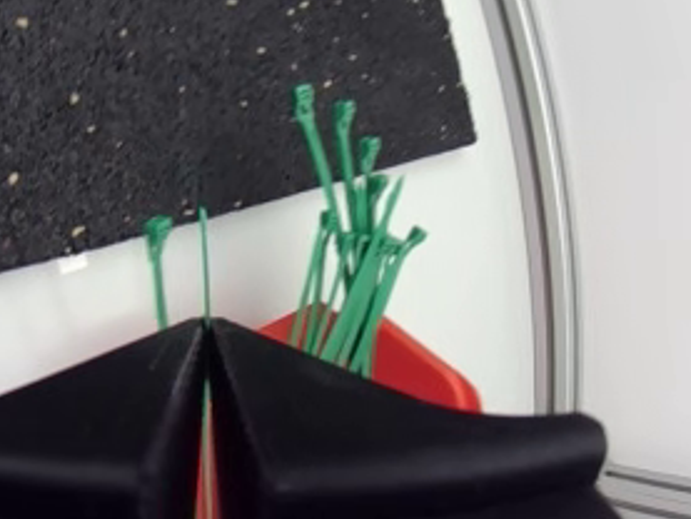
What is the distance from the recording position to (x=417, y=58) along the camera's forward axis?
0.38 metres

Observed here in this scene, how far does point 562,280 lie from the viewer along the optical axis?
51.1 cm

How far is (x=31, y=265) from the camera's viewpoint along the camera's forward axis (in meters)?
0.23

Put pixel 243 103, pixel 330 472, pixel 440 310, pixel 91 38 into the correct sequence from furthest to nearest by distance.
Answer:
1. pixel 440 310
2. pixel 243 103
3. pixel 91 38
4. pixel 330 472

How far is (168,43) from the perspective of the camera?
0.841 feet

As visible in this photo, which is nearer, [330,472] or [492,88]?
[330,472]

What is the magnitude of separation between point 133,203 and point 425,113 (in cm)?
22.2

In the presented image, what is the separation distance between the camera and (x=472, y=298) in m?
0.46

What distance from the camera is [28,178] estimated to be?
0.706 feet

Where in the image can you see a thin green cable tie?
(205, 270)

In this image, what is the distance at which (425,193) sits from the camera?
0.41 metres

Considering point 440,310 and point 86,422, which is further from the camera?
point 440,310

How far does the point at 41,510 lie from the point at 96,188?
0.23m

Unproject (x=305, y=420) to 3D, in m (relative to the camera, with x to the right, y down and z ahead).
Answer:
(-0.003, 0.016, 0.055)

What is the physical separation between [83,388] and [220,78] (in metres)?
0.25

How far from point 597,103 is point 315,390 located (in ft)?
1.62

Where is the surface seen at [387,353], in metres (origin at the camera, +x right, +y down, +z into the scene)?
(0.022, 0.045, 0.275)

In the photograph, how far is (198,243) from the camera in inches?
11.31
